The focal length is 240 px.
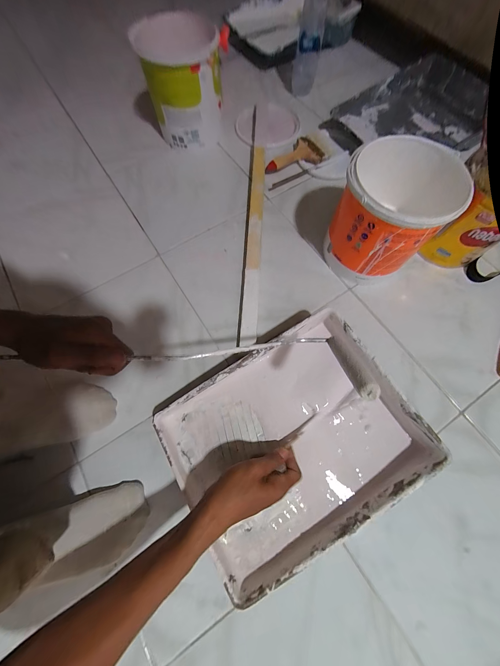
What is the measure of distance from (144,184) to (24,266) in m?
0.35

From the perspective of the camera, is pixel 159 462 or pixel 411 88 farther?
pixel 411 88

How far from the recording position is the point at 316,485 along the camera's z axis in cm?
37.8

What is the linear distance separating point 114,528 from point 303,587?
0.981 feet

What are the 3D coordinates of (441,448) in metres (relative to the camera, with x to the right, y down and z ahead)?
(0.272, 0.164, 0.345)

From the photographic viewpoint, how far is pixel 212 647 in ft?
1.12

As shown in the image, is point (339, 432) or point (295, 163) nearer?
point (339, 432)

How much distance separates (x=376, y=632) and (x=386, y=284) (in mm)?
578

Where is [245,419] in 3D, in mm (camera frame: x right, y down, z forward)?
(-7, 148, 415)

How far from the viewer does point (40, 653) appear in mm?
224

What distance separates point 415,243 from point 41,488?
0.74 metres

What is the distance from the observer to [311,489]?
37.7 cm

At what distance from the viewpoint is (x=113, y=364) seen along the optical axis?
0.907 feet

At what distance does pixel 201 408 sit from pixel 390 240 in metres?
0.43

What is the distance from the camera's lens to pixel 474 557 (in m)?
0.37

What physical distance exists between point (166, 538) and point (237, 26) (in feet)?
4.73

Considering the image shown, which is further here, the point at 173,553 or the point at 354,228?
the point at 354,228

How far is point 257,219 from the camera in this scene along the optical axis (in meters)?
0.54

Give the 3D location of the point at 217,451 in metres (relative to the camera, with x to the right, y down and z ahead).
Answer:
(-0.053, 0.195, 0.398)

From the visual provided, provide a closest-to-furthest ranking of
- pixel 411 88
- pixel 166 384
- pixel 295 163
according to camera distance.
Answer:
1. pixel 166 384
2. pixel 295 163
3. pixel 411 88

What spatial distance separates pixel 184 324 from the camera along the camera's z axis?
1.664 ft

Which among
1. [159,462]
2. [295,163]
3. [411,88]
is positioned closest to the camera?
[159,462]

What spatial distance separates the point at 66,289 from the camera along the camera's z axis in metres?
0.54
